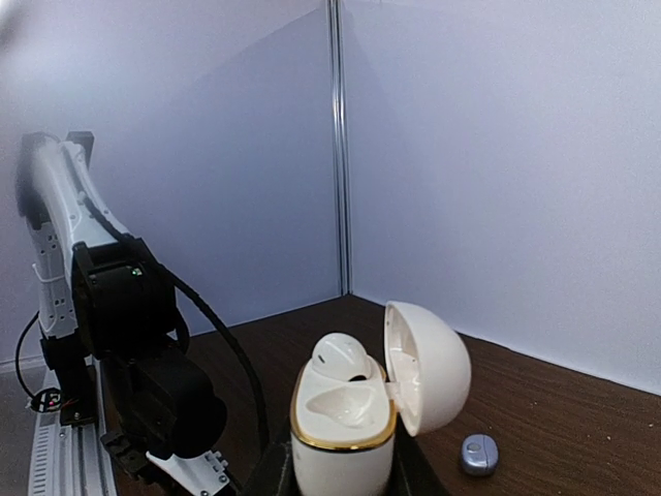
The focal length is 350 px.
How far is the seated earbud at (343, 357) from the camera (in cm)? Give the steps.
True size: about 1.4 cm
Edge pixels: (312, 357), (368, 357)
Size in pixels = 368 - 312 = 56 px
Distance from the camera = focal length * true size / size in pixels = 350 * 1.4 / 56 = 8.7 cm
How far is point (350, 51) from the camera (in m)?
0.918
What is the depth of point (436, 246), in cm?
79.9
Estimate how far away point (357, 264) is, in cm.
104.3
